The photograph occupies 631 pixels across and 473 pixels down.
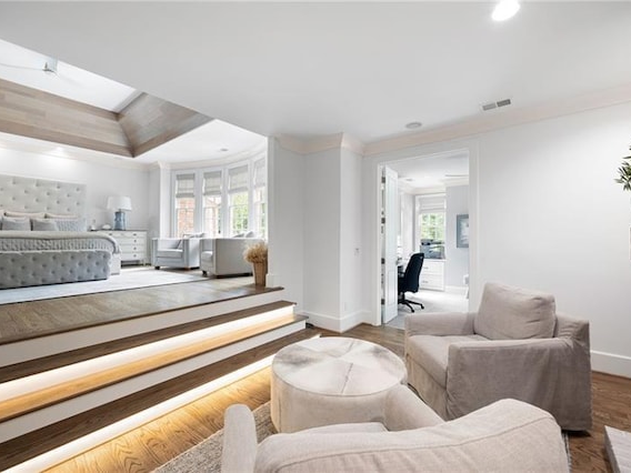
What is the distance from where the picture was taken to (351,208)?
394 centimetres

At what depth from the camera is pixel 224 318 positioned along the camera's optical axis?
9.55 ft

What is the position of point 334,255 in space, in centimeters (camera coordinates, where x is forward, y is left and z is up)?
(374, -25, -25)

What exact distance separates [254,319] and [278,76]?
7.83ft

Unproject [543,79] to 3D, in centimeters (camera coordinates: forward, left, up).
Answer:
(246, -191, 132)

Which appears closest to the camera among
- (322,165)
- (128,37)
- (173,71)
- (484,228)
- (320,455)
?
(320,455)

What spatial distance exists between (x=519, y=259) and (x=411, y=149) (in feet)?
5.80

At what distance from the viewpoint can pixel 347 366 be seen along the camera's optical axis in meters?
1.74

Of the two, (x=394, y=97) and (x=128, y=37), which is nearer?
(x=128, y=37)

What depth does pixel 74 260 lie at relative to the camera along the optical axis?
404 cm

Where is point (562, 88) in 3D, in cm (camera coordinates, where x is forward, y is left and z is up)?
(260, -218, 131)

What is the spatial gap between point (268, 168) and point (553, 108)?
315cm

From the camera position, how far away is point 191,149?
581 centimetres

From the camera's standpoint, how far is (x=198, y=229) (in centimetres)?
701

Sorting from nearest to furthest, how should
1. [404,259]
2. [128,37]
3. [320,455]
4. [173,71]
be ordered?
[320,455]
[128,37]
[173,71]
[404,259]

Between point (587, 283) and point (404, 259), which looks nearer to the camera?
point (587, 283)

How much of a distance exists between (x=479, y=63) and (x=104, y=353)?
3.49m

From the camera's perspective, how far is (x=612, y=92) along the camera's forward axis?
2.60 meters

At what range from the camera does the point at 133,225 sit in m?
7.13

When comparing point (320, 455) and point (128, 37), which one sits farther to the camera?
point (128, 37)

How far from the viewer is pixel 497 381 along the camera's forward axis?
1757mm

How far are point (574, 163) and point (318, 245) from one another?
279 cm

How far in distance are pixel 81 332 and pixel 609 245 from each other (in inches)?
174
